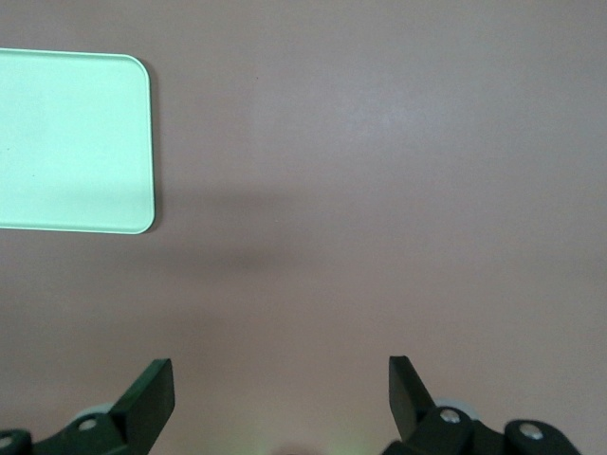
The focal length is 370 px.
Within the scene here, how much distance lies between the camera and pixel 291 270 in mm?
597

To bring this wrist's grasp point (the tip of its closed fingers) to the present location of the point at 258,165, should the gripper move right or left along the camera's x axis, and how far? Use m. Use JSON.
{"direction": "left", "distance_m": 0.062}

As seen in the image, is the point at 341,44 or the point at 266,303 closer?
the point at 341,44

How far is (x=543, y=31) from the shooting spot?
1.681 ft

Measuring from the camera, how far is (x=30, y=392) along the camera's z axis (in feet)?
2.16

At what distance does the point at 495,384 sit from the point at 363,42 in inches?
23.83

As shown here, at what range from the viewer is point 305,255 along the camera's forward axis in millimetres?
591

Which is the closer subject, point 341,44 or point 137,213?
point 341,44

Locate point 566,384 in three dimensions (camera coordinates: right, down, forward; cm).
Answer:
(45.5, 27.2, 63.5)

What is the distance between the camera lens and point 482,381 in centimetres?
63.6

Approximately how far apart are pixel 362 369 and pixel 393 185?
0.32 meters

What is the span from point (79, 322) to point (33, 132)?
0.32 meters

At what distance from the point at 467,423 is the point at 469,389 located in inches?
24.96

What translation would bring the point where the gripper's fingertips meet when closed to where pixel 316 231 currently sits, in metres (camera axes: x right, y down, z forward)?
(0.027, -0.055, 0.418)

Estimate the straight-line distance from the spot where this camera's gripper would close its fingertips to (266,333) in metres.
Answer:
0.48

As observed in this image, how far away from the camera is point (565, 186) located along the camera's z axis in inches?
22.02

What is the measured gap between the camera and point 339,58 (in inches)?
20.68

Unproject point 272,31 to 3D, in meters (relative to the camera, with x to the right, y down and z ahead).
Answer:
(-0.047, -0.281, 0.519)

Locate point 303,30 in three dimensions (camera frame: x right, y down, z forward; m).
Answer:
(-0.004, -0.282, 0.518)

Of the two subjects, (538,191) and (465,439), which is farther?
(538,191)

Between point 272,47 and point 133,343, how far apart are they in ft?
1.75

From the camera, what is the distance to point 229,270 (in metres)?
0.60

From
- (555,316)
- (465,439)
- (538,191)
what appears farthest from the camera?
(555,316)

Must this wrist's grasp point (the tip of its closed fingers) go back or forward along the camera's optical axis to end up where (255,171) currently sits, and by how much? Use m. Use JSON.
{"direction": "forward", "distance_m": 0.399}

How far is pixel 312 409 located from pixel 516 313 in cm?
38.9

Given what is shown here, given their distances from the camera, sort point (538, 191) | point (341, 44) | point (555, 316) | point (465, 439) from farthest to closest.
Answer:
1. point (555, 316)
2. point (538, 191)
3. point (341, 44)
4. point (465, 439)

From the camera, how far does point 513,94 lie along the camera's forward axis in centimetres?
53.2
